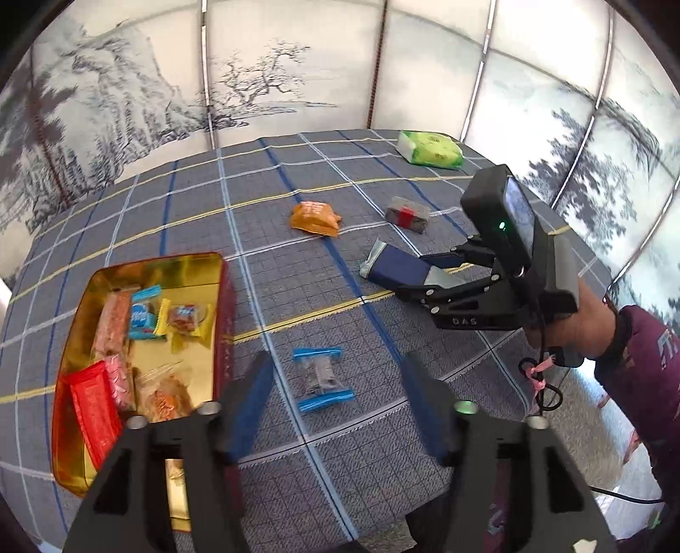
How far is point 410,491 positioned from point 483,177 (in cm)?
24.9

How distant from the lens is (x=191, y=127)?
1.746 feet

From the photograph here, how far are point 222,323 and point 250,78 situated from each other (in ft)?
2.230

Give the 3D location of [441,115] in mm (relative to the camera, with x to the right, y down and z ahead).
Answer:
(402, -680, 799)

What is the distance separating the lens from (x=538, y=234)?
0.511 ft

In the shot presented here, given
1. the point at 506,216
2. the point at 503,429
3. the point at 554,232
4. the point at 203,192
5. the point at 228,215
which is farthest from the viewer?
the point at 554,232

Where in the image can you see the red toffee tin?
(217,272)

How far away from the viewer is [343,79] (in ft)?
1.953

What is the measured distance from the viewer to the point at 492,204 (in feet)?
0.444

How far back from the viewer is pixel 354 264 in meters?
0.303

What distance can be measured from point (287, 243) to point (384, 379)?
196 mm

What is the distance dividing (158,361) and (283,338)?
0.431 feet

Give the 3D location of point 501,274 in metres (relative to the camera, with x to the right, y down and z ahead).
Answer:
(0.140, -0.013, 0.193)

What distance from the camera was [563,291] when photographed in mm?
132

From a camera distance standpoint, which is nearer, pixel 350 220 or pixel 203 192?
pixel 350 220

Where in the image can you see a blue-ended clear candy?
(322, 377)

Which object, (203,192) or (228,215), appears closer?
(228,215)

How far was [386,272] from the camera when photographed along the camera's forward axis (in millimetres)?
278

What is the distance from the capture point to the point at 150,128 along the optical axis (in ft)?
1.504
